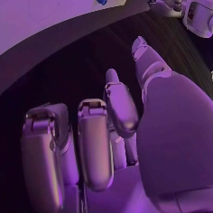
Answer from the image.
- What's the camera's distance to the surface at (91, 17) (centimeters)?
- ~31.3 centimeters.
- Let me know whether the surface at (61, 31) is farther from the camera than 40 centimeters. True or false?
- False.
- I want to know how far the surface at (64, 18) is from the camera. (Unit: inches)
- ~8.9 inches.
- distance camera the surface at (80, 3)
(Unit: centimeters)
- ~22.8 centimeters.
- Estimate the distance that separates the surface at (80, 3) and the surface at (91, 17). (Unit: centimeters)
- ~9.0 centimeters.
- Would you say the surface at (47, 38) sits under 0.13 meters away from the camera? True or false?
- False.
